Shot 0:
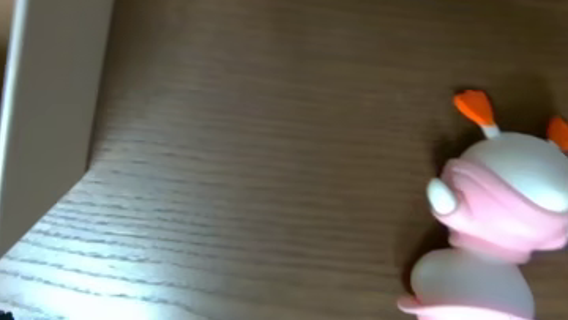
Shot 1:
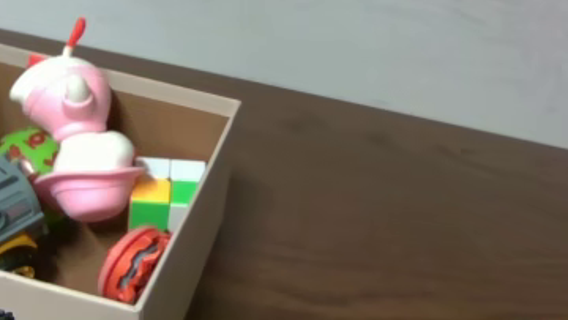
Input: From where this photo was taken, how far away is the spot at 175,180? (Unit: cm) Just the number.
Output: 32.6
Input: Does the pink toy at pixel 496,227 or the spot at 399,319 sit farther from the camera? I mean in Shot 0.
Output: spot at 399,319
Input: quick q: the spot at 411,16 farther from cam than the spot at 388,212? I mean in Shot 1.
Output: Yep
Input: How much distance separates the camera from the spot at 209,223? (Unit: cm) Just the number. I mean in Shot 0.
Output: 24.6
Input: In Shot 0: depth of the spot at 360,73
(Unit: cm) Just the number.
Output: 23.9
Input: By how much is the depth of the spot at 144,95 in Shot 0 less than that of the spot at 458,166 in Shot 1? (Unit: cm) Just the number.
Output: 30.9
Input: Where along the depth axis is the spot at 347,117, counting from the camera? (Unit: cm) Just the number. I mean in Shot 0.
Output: 24.3
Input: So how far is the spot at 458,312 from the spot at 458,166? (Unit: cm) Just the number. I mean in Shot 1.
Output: 21.5
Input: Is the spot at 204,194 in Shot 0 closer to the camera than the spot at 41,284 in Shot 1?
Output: Nope
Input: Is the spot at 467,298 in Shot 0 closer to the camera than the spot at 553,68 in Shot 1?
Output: Yep
